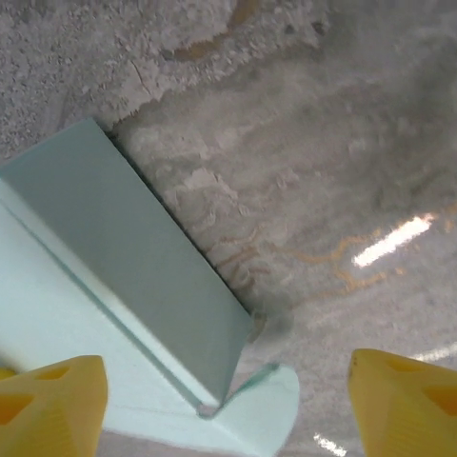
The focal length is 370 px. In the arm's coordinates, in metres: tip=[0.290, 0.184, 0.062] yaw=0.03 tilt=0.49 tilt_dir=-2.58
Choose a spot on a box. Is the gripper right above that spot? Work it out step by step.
Box: pixel (108, 286)
Where the gripper would land: (285, 248)
Error right in the picture ~ -0.042 m
Error up in the picture ~ 0.005 m, ignoring height (the point only appears below the landing spot because of the viewpoint)
Picture right, in the arm's axes = (cos(yaw), sin(yaw)) = (cos(0.03), sin(0.03)) = (1.000, 0.030)
Picture up, in the arm's axes = (-sin(yaw), cos(yaw)) = (-0.030, 1.000)
Move = error right * picture right + error up * picture up = -0.042 * (1.000, 0.030) + 0.005 * (-0.030, 1.000) = (-0.042, 0.004) m
New position = tip + move = (0.290, 0.184) + (-0.042, 0.004) = (0.248, 0.188) m
Distance to move = sqrt((-0.042)**2 + 0.004**2) = 0.042 m
Lined up (within 0.02 m)? 0.042 >= 0.02, so no
